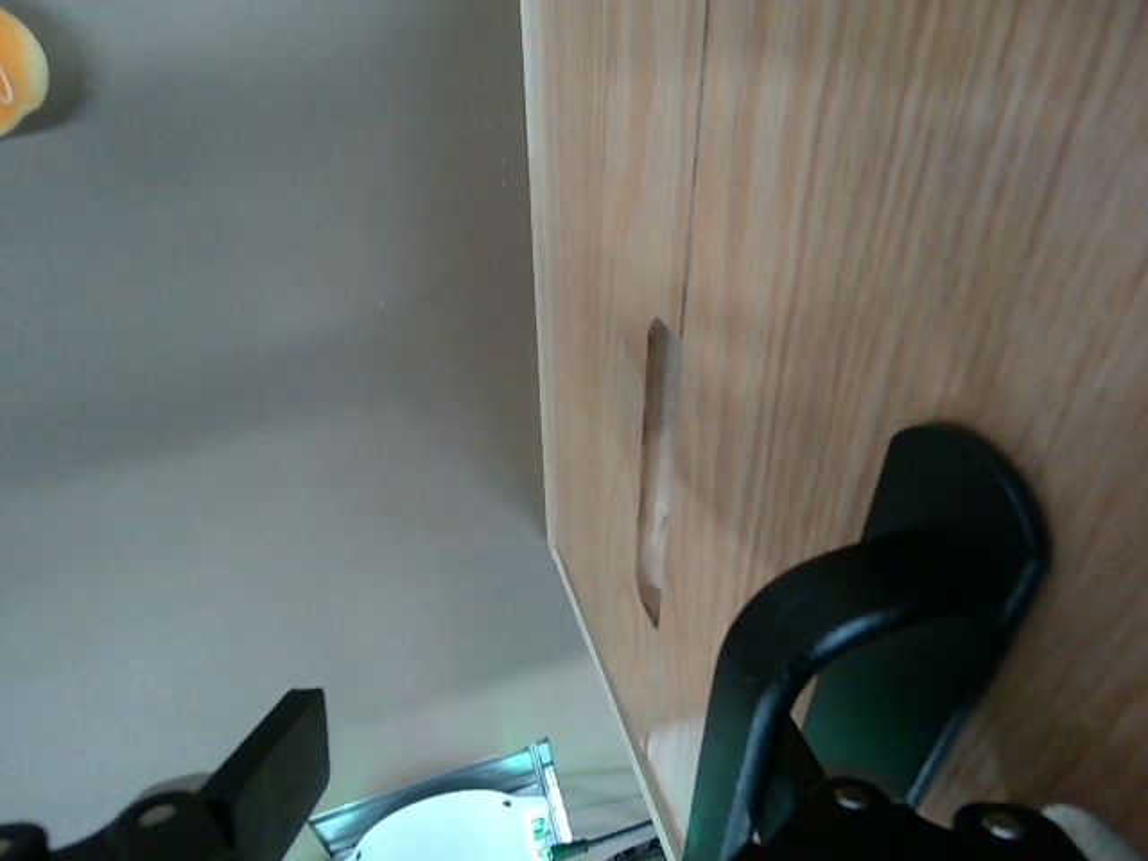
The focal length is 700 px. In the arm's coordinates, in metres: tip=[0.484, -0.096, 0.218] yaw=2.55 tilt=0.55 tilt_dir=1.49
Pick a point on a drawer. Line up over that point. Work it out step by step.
Drawer: pixel (897, 235)
Where the gripper would land: (417, 291)
Gap right in the picture ≈ 0.060 m
Gap up in the picture ≈ 0.101 m
Picture right, in the arm's axes = (cos(yaw), sin(yaw)) = (cos(2.55), sin(2.55)) = (-0.830, 0.558)
Picture up, in the arm's axes = (-sin(yaw), cos(yaw)) = (-0.558, -0.830)
Move = gap right × picture right + gap up × picture up = 0.060 × (-0.830, 0.558) + 0.101 × (-0.558, -0.830) = (-0.106, -0.050) m
Goal = tip + move = (0.484, -0.096) + (-0.106, -0.050) = (0.378, -0.146) m
Distance to move = √((-0.106)² + (-0.050)²) = 0.117 m
Lined up already (within 0.02 m)? 0.117 ≥ 0.02, so no
